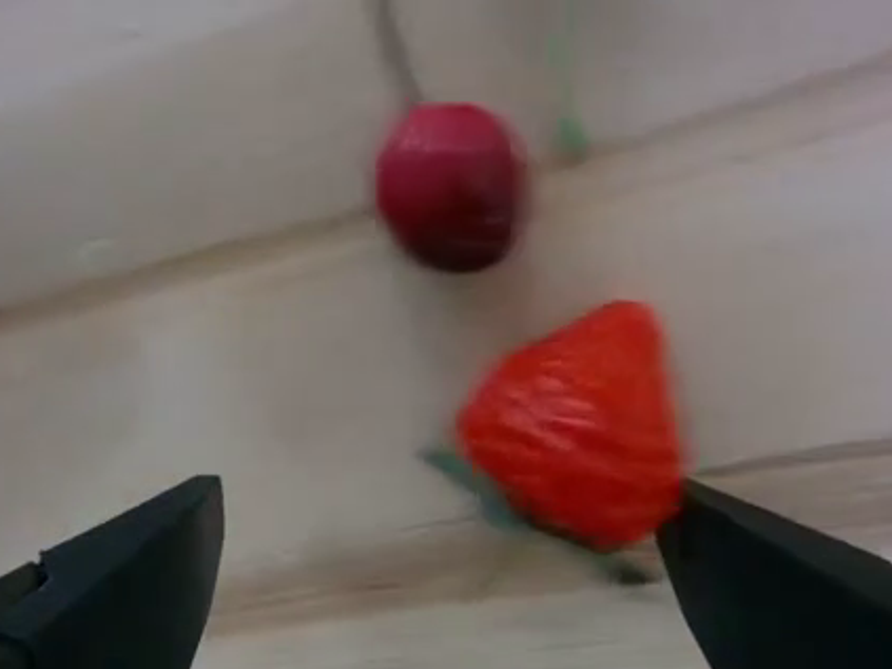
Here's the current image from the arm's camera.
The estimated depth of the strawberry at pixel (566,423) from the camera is 8.8 cm.
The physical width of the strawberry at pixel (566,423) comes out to 2.6 cm.
